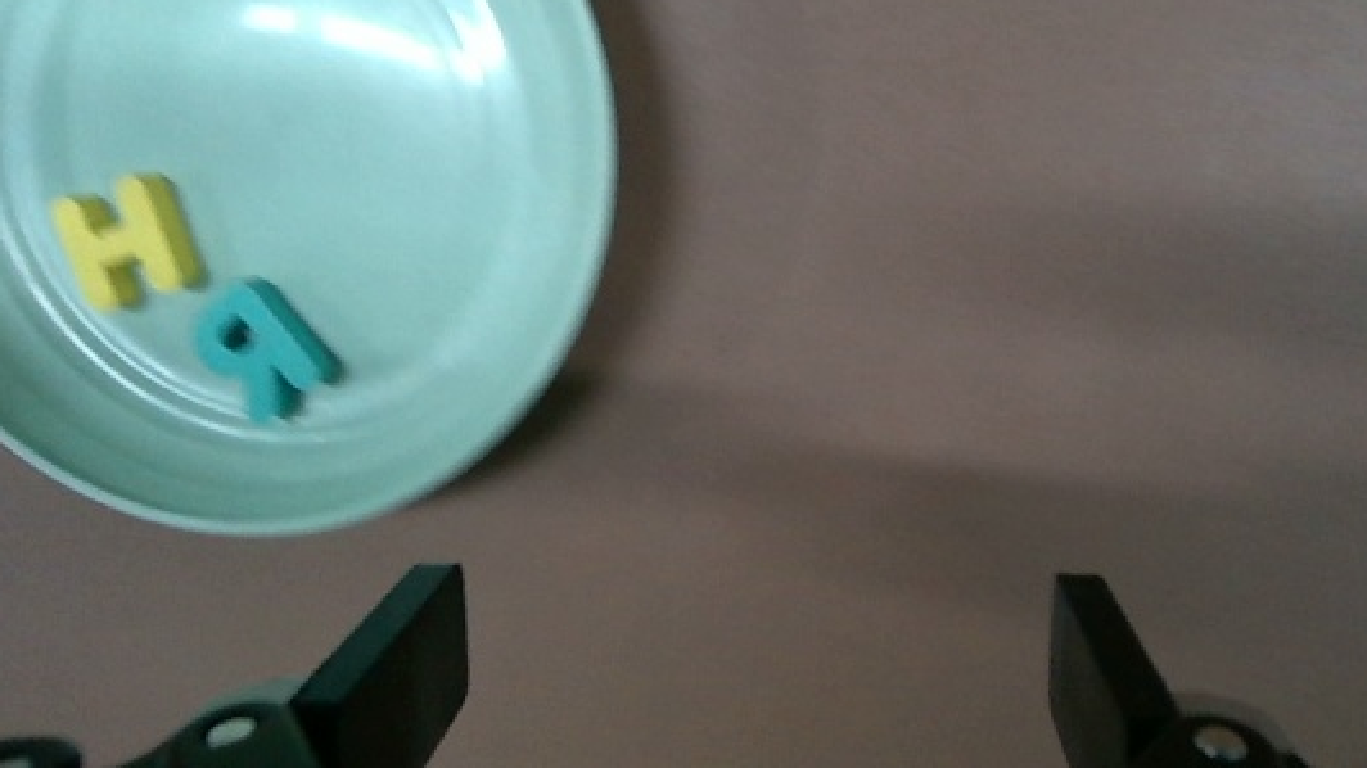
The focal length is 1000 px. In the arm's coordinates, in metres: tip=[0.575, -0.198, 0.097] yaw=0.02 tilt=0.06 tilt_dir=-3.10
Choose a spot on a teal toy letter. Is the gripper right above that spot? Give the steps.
Teal toy letter: at (253, 337)
Where the gripper would land: (808, 442)
Offset right in the image ≈ -0.150 m
Offset up in the image ≈ 0.031 m
Image right, in the arm's axes = (cos(yaw), sin(yaw)) = (cos(0.02), sin(0.02)) = (1.000, 0.020)
Image up, in the arm's axes = (-sin(yaw), cos(yaw)) = (-0.020, 1.000)
Move = offset right · image right + offset up · image up = -0.150 · (1.000, 0.020) + 0.031 · (-0.020, 1.000) = (-0.151, 0.028) m
Goal = tip + move = (0.575, -0.198) + (-0.151, 0.028) = (0.424, -0.170) m
Distance to move = √((-0.151)² + 0.028²) = 0.154 m
Lined up (within 0.02 m)? 0.154 ≥ 0.02, so no
